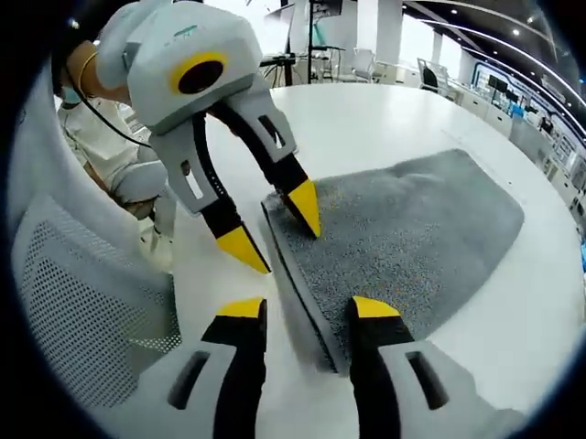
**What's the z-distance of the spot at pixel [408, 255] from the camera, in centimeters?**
Close to 14.3 cm.

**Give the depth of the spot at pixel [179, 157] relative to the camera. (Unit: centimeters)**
It's 10.3 cm away.

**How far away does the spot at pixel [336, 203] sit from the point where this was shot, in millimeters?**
The spot at pixel [336, 203] sits about 179 mm away.

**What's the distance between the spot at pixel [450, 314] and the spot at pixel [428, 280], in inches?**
1.5 in or so.

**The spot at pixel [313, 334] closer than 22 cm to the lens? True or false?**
True.

